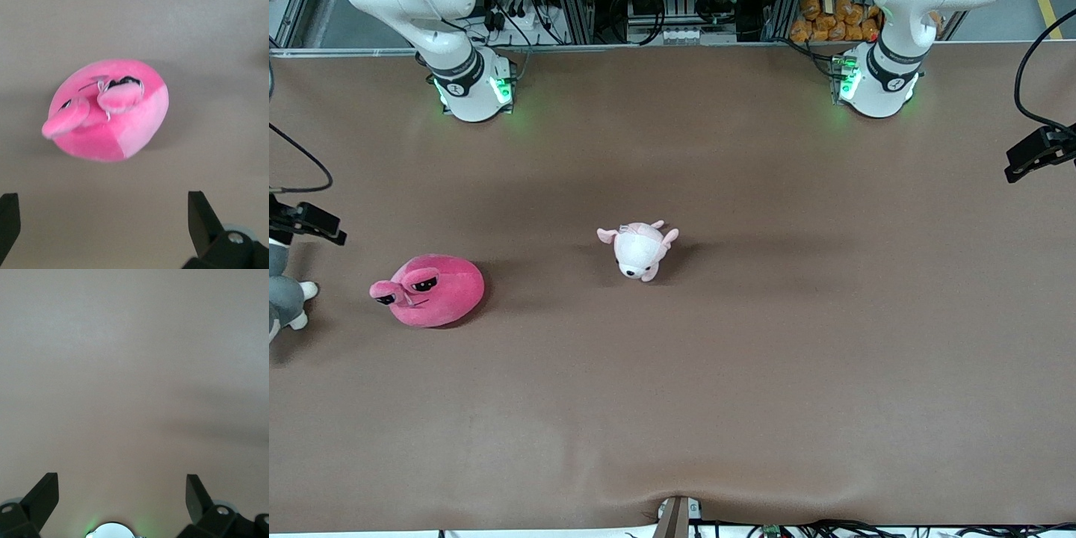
- how far in front of the tool tip is the hot-pink round plush toy seen at column 106, row 110, along the approach
[mm] Roughly is fine. Leave out the unit.
= 164
- How much should the hand move up or down, in its own frame, to line up with the hot-pink round plush toy seen at column 106, row 110 in mm? Roughly is fine. Leave out the unit. Use signs: + is up.
= 22
